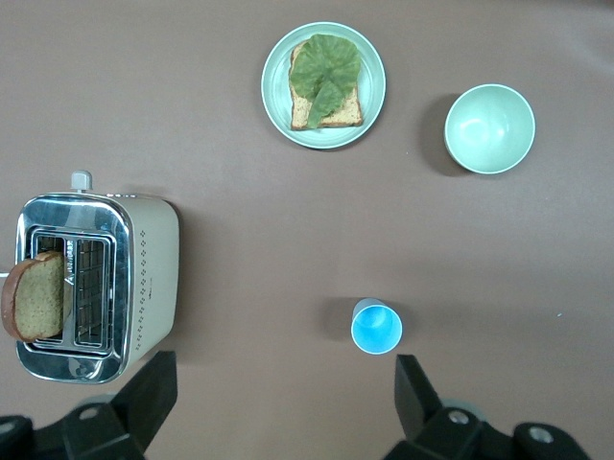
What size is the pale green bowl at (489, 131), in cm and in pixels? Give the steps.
Physical size ≈ 13.6 cm
Endpoints: (459, 98), (520, 159)
Size in the image = sqrt((520 - 459)^2 + (159 - 98)^2) = 86 px
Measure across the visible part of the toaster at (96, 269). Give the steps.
Physical size ≈ 25.2 cm
Endpoints: (92, 383), (99, 195)
Size in the image = sqrt((99 - 92)^2 + (383 - 195)^2) = 188 px
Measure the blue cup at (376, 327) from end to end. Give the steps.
Physical size ≈ 8.4 cm
Endpoints: (376, 299), (376, 354)
Size in the image = 354 - 299 = 55 px
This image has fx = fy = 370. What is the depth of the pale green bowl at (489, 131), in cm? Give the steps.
Distance = focal length * physical size / size in the image = 370 * 13.6 / 86 = 58.5 cm
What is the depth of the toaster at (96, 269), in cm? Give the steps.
Distance = focal length * physical size / size in the image = 370 * 25.2 / 188 = 49.6 cm
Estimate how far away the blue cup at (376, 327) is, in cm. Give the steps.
Distance = focal length * physical size / size in the image = 370 * 8.4 / 55 = 56.5 cm
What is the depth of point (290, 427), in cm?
66.6
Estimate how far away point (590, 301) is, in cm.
62.9
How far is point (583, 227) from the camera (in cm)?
62.0
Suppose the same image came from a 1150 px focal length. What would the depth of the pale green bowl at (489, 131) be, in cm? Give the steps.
Distance = focal length * physical size / size in the image = 1150 * 13.6 / 86 = 181.9 cm
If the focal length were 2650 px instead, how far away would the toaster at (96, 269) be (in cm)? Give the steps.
Distance = focal length * physical size / size in the image = 2650 * 25.2 / 188 = 355.2 cm
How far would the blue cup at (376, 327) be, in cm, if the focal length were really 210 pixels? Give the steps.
Distance = focal length * physical size / size in the image = 210 * 8.4 / 55 = 32.1 cm
